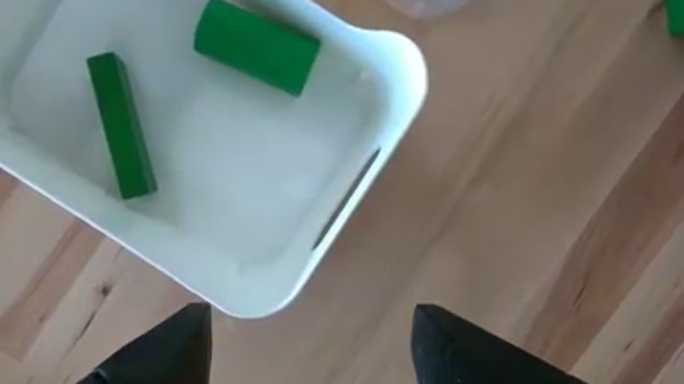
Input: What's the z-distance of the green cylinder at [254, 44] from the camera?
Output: Around 28.3 cm
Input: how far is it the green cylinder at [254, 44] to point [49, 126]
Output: Around 12.2 cm
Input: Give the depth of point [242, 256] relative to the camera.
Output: Around 30.3 cm
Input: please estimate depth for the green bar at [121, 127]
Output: Around 27.4 cm
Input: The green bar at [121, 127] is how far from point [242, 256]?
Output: Around 9.5 cm
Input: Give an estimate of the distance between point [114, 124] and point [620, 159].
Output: Around 28.2 cm
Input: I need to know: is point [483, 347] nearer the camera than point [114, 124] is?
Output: Yes
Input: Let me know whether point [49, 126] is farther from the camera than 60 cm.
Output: No
